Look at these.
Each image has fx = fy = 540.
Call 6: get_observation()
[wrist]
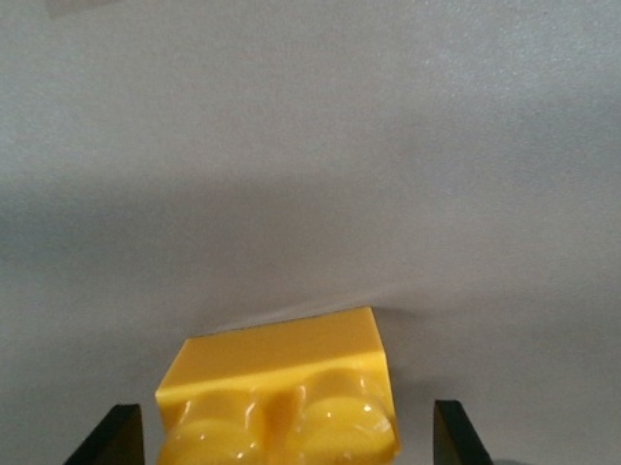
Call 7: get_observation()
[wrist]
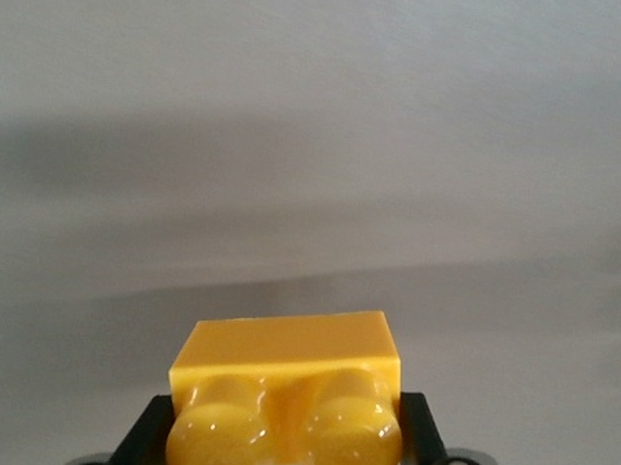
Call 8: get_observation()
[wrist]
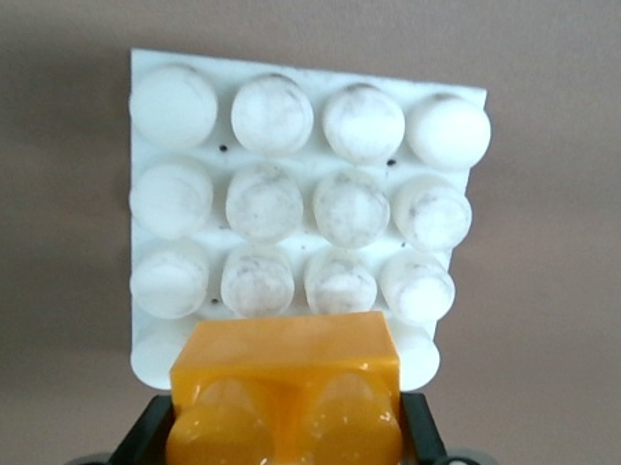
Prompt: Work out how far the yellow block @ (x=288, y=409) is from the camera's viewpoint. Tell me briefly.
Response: Roughly 14.4 cm from the viewpoint.

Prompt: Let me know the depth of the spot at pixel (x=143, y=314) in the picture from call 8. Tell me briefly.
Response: Maybe 20.6 cm.

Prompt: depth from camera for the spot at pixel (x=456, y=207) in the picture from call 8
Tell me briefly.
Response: Maybe 18.5 cm.

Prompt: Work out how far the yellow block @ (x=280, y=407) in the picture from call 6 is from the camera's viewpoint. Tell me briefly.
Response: It's about 14.3 cm away.

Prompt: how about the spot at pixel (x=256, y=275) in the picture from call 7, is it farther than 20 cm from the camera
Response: Yes.

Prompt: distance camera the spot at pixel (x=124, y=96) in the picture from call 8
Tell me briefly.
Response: 18.8 cm or so.

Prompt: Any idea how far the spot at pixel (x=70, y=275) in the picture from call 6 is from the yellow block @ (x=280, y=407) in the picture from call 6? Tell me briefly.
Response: That's roughly 8.1 cm.

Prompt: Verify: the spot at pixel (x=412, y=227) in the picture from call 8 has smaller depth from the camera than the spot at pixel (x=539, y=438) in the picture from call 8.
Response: Yes.

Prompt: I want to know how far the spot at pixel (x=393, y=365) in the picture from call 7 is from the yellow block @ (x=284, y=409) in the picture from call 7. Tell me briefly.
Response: That's roughly 3.1 cm.

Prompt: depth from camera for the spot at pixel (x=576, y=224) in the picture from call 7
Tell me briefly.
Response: Its depth is about 24.4 cm.

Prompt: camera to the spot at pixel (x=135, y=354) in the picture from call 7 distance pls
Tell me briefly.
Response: Somewhere near 24.3 cm.

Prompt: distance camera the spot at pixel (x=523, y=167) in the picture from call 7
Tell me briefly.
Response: 23.3 cm.

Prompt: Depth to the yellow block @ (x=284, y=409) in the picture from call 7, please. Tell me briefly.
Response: Roughly 14.3 cm from the viewpoint.

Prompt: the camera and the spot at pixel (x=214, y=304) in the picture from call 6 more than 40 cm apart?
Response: No.

